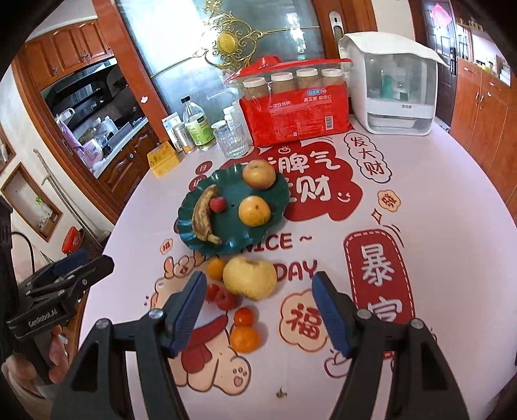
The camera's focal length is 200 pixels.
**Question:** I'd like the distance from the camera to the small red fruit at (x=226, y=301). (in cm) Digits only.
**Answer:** 26.4

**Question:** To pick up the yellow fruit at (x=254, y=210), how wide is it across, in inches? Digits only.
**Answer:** 2.1

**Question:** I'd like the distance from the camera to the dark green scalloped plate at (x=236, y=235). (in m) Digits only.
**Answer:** 0.357

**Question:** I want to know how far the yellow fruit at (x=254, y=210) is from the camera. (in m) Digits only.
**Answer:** 0.327

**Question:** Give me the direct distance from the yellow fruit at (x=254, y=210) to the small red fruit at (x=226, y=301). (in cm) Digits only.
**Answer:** 15.1

